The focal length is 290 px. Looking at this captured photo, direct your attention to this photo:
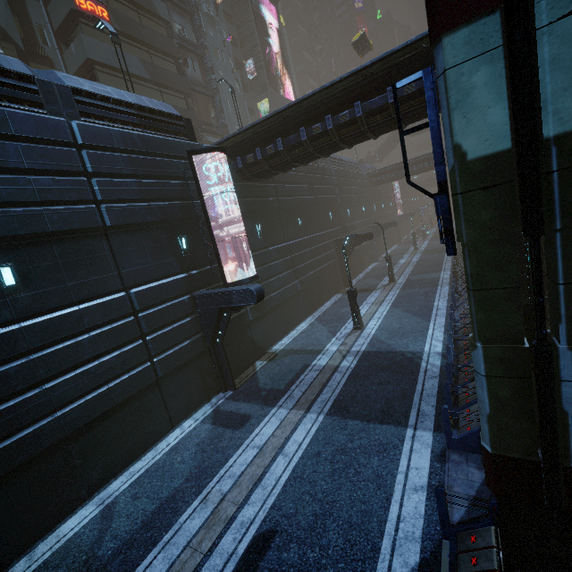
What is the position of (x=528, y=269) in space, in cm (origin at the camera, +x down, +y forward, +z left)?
(-54, 934, -792)

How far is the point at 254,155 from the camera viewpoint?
15.2 metres

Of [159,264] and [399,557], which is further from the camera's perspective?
[159,264]

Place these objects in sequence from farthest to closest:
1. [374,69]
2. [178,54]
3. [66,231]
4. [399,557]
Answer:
1. [178,54]
2. [374,69]
3. [66,231]
4. [399,557]

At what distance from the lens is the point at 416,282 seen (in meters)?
24.3

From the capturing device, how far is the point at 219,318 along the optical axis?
12.6 metres

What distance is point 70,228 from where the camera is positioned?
30.2ft

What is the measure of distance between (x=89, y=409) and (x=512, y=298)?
11.7 m

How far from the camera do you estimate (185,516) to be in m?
7.67

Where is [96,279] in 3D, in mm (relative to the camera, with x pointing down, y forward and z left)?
(-232, 9906, 6547)

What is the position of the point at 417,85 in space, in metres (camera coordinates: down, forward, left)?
(-7.66, 10.91, -5.03)

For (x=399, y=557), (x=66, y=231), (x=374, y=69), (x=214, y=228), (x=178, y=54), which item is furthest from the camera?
(x=178, y=54)

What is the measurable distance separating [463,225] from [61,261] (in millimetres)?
11080

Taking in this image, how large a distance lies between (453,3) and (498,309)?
5.09 meters

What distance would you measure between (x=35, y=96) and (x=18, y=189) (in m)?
3.44

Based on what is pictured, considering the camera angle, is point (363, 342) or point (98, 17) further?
point (98, 17)

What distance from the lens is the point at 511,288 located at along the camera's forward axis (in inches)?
202

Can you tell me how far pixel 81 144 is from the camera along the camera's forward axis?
385 inches

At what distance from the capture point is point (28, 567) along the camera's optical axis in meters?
7.28

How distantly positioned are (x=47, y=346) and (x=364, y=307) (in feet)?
59.1

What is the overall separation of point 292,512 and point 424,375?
7050 millimetres

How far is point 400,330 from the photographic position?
15867 mm

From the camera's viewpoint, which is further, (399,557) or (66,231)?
(66,231)
